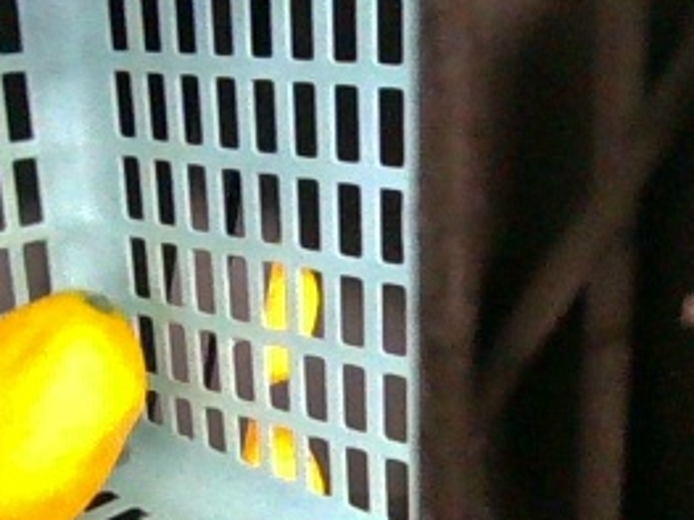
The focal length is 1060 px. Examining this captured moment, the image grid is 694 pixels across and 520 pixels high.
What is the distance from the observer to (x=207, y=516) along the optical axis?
1.100 ft

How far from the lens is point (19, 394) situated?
31.3cm

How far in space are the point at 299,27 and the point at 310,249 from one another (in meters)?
0.061

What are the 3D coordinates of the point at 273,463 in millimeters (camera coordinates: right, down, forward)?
(-23, 64, 333)

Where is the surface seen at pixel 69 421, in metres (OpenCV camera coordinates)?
(-0.081, 0.048, 0.317)

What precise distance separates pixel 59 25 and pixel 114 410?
12.0 cm

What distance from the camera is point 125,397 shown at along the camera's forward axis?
330mm

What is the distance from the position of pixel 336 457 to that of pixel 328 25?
0.125 meters

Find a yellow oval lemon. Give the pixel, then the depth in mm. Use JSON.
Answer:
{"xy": [38, 415], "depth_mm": 313}

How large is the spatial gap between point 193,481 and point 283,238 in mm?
95

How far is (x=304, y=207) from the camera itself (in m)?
0.301

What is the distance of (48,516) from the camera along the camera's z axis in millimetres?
317

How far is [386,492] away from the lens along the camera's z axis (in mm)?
300

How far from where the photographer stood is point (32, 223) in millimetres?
346

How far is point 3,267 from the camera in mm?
340
